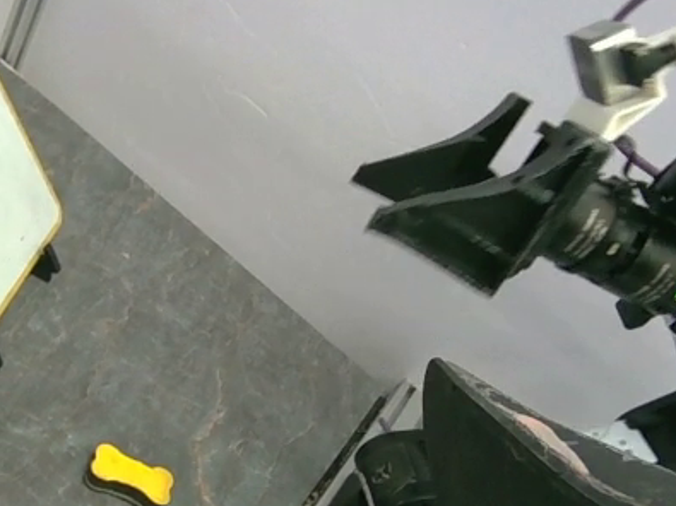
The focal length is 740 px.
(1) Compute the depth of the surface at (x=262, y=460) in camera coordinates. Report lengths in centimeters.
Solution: 72 cm
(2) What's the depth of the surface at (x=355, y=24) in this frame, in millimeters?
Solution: 863 mm
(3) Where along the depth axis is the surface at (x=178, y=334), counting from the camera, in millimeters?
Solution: 788 mm
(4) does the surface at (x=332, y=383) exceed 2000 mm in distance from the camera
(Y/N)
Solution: N
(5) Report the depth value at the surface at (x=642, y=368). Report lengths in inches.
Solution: 34 in
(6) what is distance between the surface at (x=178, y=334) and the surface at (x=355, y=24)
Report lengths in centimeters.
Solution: 40 cm
